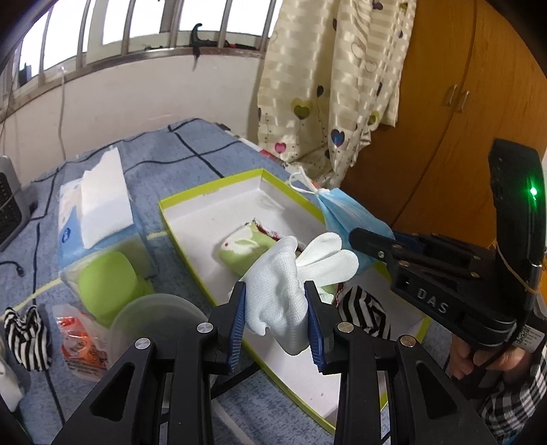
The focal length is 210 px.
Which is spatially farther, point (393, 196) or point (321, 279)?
point (393, 196)

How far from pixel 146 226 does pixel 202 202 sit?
0.07 metres

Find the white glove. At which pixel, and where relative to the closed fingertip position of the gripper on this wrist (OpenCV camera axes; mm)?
(277,294), offset (2, -5, -32)

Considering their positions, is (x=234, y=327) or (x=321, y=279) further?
(x=321, y=279)

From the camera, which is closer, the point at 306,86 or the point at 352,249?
the point at 352,249

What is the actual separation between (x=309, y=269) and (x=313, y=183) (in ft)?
0.77

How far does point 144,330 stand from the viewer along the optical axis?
102mm

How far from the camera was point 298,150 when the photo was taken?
68.7 cm

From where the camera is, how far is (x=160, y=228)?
0.22m

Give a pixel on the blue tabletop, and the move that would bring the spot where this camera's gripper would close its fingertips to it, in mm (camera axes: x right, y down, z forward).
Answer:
(178,147), offset (-188, -205, 235)

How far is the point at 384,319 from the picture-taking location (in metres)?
0.16

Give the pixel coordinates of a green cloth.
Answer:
(243, 250)

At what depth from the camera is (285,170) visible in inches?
13.66

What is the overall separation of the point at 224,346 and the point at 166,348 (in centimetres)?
2.4

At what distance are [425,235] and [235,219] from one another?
8.08 inches

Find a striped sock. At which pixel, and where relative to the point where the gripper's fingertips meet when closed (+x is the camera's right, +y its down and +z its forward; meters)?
(366,315), offset (0.076, 0.032, 0.020)

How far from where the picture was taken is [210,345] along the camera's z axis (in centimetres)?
7.2

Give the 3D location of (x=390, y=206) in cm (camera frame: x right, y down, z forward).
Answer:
(52.4, -12.0, 83.4)

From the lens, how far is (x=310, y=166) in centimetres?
69.6

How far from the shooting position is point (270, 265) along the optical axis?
0.353 ft

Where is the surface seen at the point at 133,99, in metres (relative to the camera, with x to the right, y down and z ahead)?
(-0.379, -0.366, 0.395)
